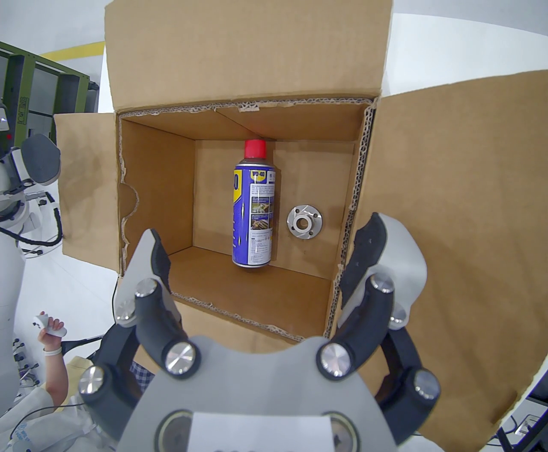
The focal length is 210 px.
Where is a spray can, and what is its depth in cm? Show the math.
Position in the image: (254, 213)
Edges: (252, 268), (255, 140)
Span in the image = √((255 - 252)² + (268 - 140)²) = 128 px
True span ≈ 19.4 cm
Depth = focal length × true span / span in the image = 210 × 19.4 / 128 = 31.8 cm
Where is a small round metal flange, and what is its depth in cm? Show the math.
Position in the image: (304, 222)
Edges: (286, 222), (323, 222)
Span in the image = 323 - 286 = 37 px
True span ≈ 5.9 cm
Depth = focal length × true span / span in the image = 210 × 5.9 / 37 = 33.5 cm
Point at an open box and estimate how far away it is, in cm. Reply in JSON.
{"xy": [155, 206], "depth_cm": 33.4}
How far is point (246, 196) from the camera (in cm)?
30.1
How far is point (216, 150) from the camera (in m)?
0.38
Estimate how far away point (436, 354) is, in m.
0.12
